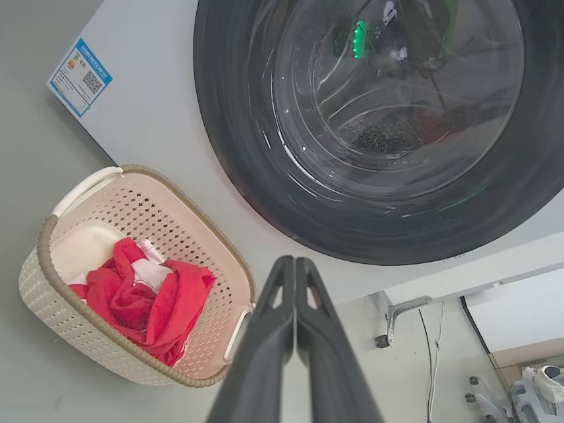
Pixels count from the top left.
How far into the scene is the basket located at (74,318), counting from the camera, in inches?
~12.2 inches

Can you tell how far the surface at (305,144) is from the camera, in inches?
~18.2 inches

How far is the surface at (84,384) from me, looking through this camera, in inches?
~15.9 inches

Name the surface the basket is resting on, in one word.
Floor

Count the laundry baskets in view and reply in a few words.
One basket

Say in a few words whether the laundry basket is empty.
No, it holds cloth

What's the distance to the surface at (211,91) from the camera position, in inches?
~15.9 inches

